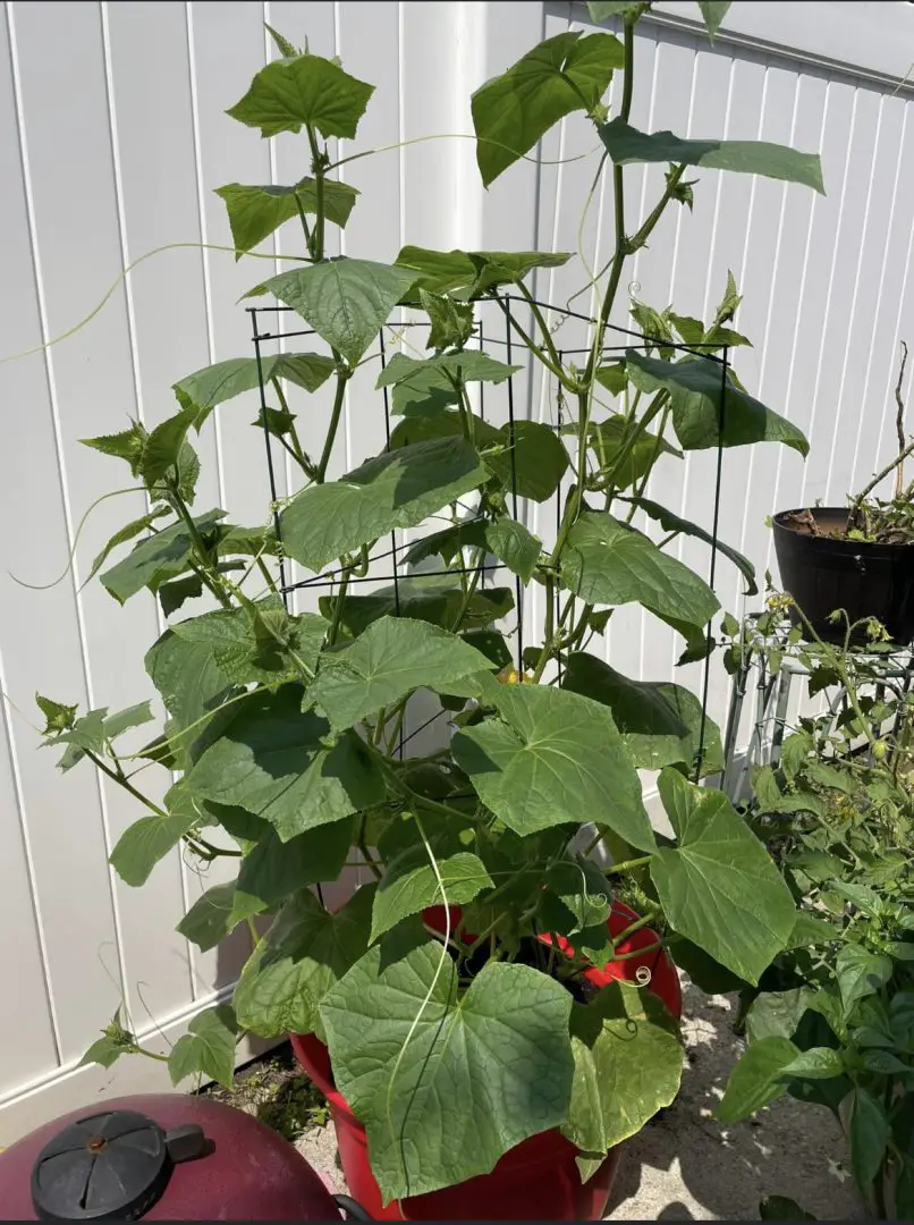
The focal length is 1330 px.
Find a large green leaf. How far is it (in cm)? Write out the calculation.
Position in the image: (446, 1063)
Edges: (329, 1039), (568, 1088)
Apparent span = √((568 - 329)² + (1088 - 1039)²) = 244 px
Actual span ≈ 20.1 cm
Distance from the camera = focal length · actual span / apparent span = 1330 · 20.1 / 244 = 109.6 cm
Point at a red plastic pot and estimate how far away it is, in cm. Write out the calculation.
Position in the image: (531, 1159)
Edges: (369, 1214), (682, 994)
Apparent span = √((682 - 369)² + (1214 - 994)²) = 383 px
Actual span ≈ 36.6 cm
Distance from the camera = focal length · actual span / apparent span = 1330 · 36.6 / 383 = 127.1 cm
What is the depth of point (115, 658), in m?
1.494
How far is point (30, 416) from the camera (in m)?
1.376
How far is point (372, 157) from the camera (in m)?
1.540
